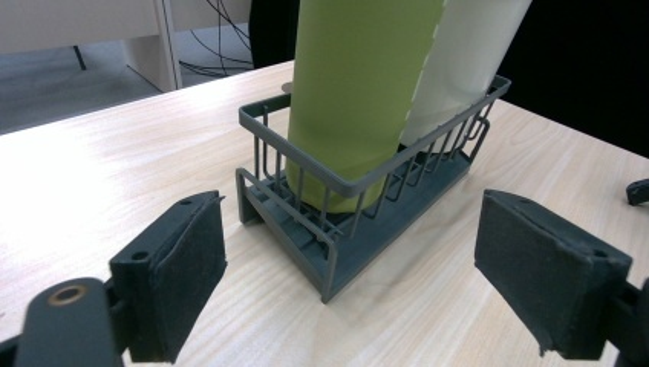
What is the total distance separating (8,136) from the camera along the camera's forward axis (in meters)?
0.313

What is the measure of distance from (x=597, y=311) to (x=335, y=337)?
6.41 inches

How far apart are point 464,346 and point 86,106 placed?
186.7cm

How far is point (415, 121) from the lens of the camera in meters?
0.271

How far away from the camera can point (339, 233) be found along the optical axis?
209mm

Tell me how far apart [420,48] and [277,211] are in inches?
5.43

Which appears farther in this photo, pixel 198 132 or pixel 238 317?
pixel 198 132

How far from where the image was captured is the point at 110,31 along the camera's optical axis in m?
1.353

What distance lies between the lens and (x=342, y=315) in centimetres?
21.6

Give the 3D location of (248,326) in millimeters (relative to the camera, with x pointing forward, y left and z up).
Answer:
(202, 46, -87)

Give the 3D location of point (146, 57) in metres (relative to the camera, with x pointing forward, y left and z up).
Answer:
(1.689, 0.913, 0.648)

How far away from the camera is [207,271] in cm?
8.7

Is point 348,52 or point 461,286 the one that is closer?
point 348,52

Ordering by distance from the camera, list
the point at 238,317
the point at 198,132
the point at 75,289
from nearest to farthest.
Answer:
1. the point at 75,289
2. the point at 238,317
3. the point at 198,132

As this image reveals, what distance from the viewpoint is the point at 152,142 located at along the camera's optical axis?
1.093ft

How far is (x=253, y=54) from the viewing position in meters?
1.547

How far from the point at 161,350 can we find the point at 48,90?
82.09 inches

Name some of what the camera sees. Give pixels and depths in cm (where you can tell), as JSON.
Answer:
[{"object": "green bottle", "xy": [360, 84], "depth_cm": 15.7}, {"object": "rack", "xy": [337, 253]}, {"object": "tumbler", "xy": [467, 61], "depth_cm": 23.7}]
